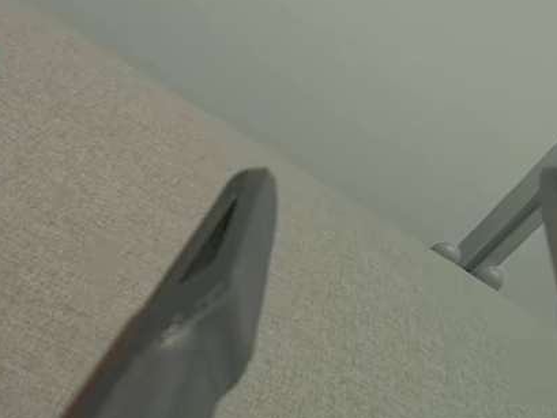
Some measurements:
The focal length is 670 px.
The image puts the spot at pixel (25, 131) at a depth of 34 cm.
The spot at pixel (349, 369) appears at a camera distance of 33 cm.
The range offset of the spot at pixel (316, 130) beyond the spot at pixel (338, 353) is 41 cm.
